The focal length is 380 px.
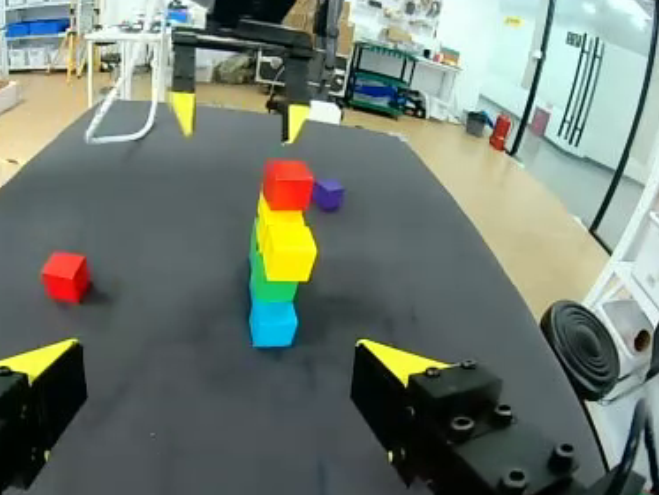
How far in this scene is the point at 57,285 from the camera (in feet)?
0.797

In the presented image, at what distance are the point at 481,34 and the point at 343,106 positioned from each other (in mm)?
2447

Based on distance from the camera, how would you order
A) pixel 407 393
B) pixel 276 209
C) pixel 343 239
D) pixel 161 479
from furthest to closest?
pixel 343 239 → pixel 276 209 → pixel 161 479 → pixel 407 393

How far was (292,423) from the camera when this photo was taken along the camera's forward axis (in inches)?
9.48

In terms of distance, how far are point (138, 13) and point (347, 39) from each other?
241.0cm

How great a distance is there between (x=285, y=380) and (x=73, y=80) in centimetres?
423.0

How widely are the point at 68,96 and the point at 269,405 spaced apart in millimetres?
3609

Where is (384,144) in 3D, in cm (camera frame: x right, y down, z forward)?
(12.1, -21.2, 76.4)

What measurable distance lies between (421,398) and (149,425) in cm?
20.3

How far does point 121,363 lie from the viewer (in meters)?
0.232

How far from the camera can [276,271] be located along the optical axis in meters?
0.262

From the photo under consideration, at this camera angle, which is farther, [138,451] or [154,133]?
[154,133]

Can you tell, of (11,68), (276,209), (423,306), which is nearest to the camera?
(276,209)

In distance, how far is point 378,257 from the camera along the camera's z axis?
432mm

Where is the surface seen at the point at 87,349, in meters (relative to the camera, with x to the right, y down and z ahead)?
(-0.175, 0.082, 0.230)

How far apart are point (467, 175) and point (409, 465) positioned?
3257 millimetres

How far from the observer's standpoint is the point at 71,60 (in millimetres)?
3045

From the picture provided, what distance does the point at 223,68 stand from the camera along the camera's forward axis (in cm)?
374.5

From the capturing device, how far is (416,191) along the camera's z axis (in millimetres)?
606

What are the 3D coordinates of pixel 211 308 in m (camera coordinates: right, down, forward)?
(-0.099, 0.053, 0.304)

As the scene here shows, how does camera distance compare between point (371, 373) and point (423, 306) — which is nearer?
point (371, 373)

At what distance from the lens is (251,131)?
25.46 inches

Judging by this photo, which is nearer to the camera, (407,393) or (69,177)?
(407,393)
